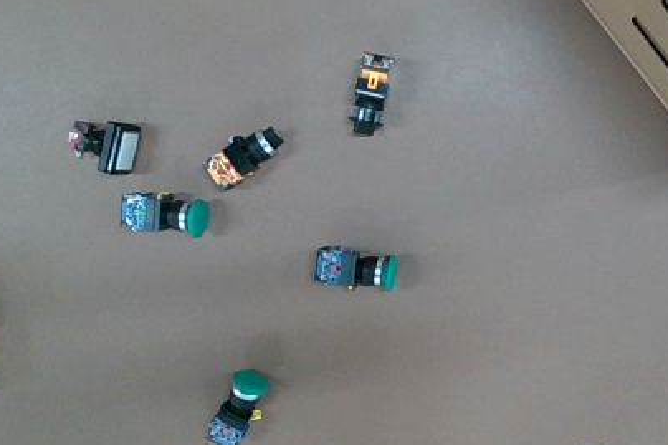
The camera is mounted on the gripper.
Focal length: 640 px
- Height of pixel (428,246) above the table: 0 mm
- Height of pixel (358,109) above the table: 28 mm
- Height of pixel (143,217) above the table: 30 mm
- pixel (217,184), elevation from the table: 23 mm
